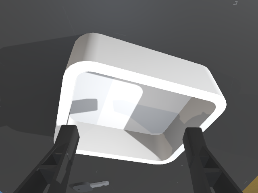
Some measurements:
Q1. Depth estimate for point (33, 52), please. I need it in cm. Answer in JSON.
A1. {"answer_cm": 12.3}

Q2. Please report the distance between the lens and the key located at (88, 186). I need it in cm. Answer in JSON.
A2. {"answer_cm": 26.1}

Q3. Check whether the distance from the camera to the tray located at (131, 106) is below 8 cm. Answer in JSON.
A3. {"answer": false}

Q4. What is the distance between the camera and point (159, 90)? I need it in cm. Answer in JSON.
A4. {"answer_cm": 14.5}

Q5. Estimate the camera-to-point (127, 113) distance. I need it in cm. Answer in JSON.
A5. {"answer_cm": 16.1}

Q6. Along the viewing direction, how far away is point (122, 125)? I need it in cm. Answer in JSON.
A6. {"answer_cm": 17.2}

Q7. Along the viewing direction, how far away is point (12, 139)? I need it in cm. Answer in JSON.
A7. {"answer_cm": 18.7}

